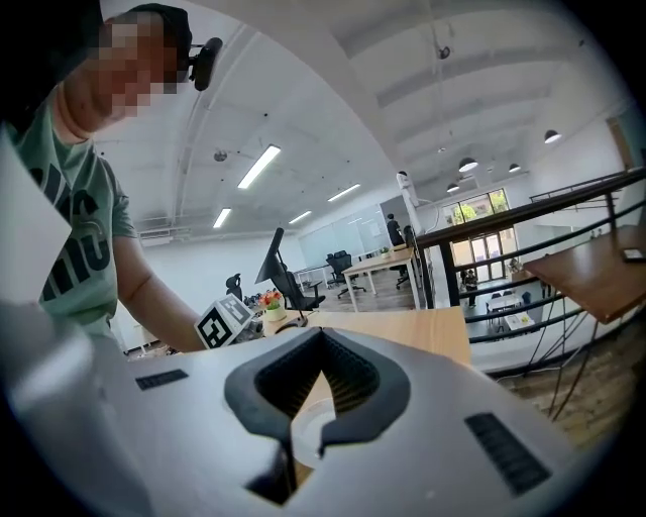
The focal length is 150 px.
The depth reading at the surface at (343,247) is 6.0 meters.
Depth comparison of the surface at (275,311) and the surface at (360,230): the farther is the surface at (360,230).
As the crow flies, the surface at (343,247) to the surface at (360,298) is 3.2 meters.
